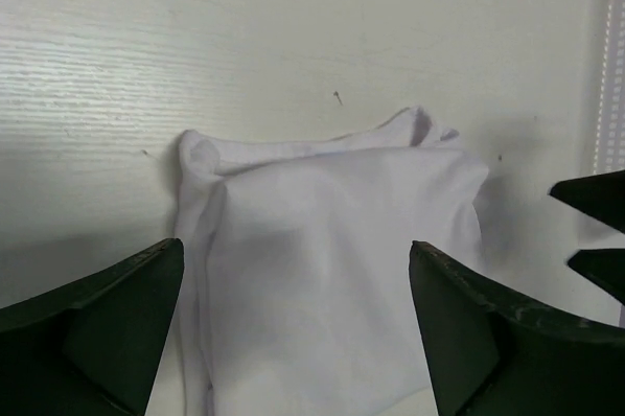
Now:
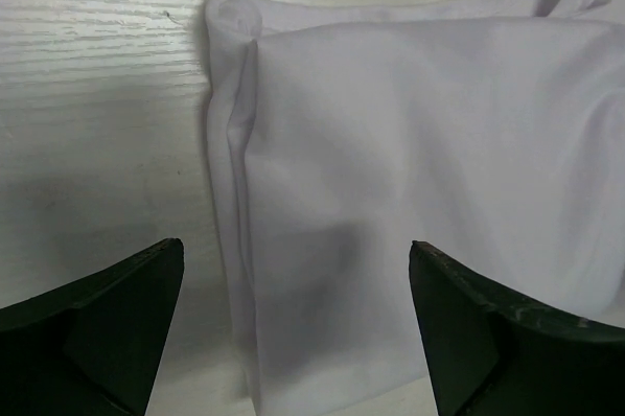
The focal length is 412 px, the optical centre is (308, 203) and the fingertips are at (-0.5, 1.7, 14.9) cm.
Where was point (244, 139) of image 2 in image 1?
[206, 249]
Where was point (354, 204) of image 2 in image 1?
[290, 296]
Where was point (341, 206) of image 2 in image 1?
[281, 298]
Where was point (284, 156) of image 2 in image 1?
[238, 261]
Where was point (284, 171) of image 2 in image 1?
[238, 272]
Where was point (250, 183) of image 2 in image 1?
[210, 284]
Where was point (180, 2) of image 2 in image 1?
[155, 143]
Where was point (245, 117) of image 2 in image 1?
[207, 233]
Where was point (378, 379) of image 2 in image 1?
out of view
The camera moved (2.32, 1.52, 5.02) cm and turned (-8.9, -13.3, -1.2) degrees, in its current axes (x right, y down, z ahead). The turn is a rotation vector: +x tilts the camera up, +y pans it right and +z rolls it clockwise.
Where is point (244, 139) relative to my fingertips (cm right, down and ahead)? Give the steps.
Match in image 1: (206, 249)
Lens distortion: small
With the camera's turn undone = (206, 249) rotated by (8.9, 13.3, 1.2) degrees = (304, 183)
Disparity in x = 304 - 244 = 60 px
Pixels from centre = 304 - 308 = -4 px
Depth = (focal length * move right - pixels from centre * move ahead) / disparity = (412 * 2.32 - (-4) * 5.02) / 60 = (955.84 - (-20.08)) / 60 = 975.92 / 60 = 16.3 cm
Right of the camera = (x - centre x) * depth / focal length = (244 - 308) * 16.3 / 412 = -2.5 cm
Down from the camera = (y - centre y) * depth / focal length = (139 - 203) * 16.3 / 412 = -2.5 cm
From the fingertips = (right, down, depth) - fingertips = (-2.5, -2.5, 16.3) - (-0.5, 1.7, 14.9) = (-2.0, -4.2, 1.4) cm
Between the fingers? no
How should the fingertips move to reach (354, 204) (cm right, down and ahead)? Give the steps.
Match in image 1: (290, 296)
Lens distortion: small
With the camera's turn undone = (290, 296) rotated by (8.9, 13.3, 1.2) degrees = (385, 232)
Disparity in x = 385 - 354 = 31 px
Pixels from centre = 385 - 308 = 77 px
Depth = (focal length * move right - pixels from centre * move ahead) / disparity = (412 * 2.32 - 77 * 5.02) / 31 = (955.84 - 386.54) / 31 = 569.3 / 31 = 18.4 cm
Right of the camera = (x - centre x) * depth / focal length = (354 - 308) * 18.4 / 412 = 2.1 cm
Down from the camera = (y - centre y) * depth / focal length = (204 - 203) * 18.4 / 412 = 0.0 cm
From the fingertips = (right, down, depth) - fingertips = (2.1, 0.0, 18.4) - (-0.5, 1.7, 14.9) = (2.6, -1.7, 3.5) cm
Between the fingers? no
